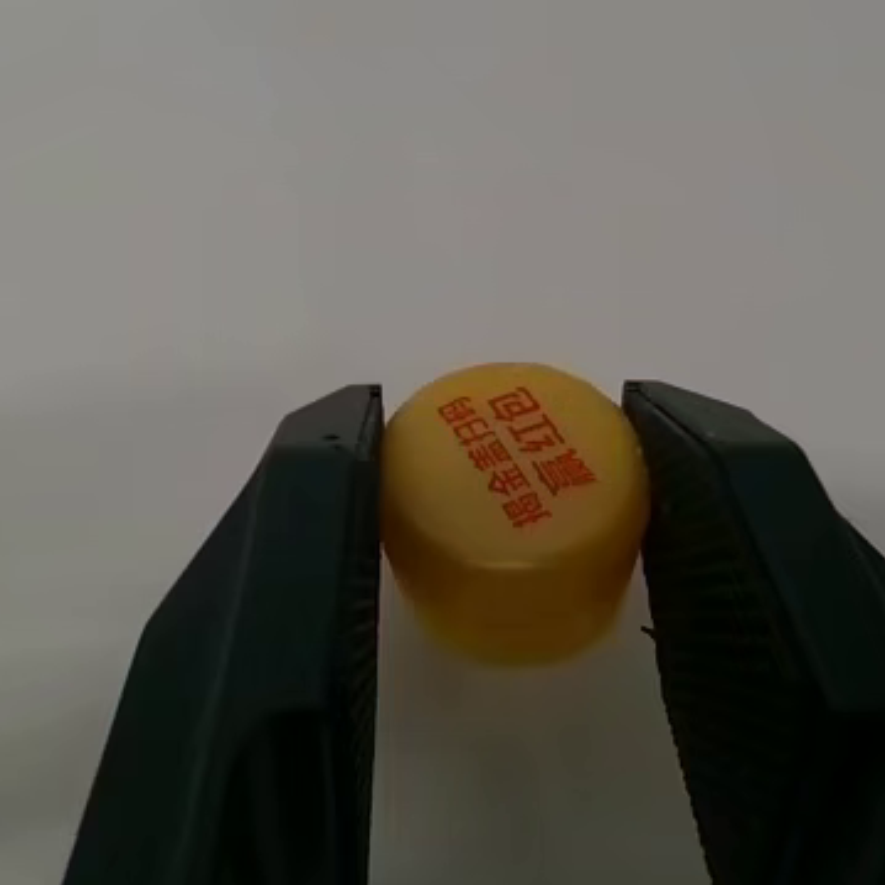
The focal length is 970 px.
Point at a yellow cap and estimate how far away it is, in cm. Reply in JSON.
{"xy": [516, 484], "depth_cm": 8.7}
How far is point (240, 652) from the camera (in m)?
0.062
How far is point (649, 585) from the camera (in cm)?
9.2
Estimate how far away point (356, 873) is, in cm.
6.9
